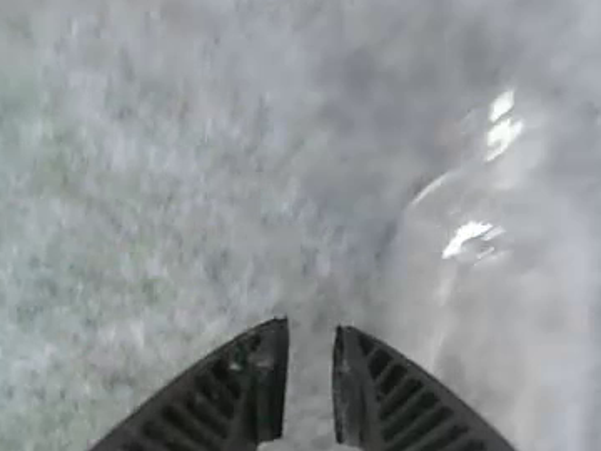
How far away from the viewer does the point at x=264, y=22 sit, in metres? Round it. Maybe 0.17 metres.
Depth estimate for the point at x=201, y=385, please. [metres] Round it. The camera is 0.11 metres from the point at x=201, y=385.
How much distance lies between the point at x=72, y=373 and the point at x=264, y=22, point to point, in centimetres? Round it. Roughly 8 centimetres.
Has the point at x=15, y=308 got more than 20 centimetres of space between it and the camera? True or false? False.
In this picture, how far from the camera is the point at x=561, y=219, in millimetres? 182 millimetres, roughly.
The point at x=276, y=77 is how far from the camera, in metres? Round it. 0.17 metres.
